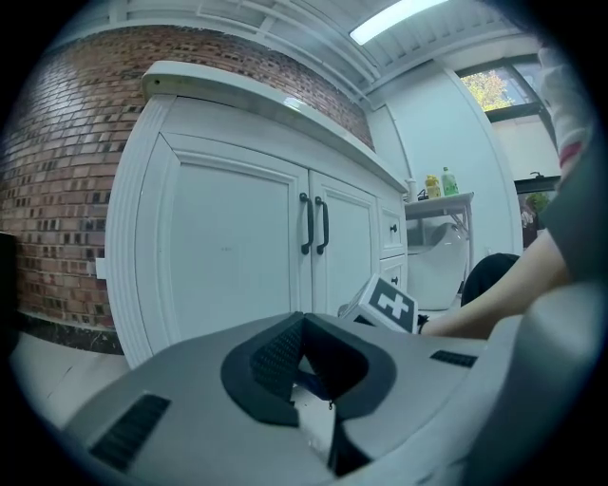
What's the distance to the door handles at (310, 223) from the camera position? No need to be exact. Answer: ~0.28 m
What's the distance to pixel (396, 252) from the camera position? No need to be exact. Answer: ~0.57 m
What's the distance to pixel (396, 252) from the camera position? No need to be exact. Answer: ~0.57 m
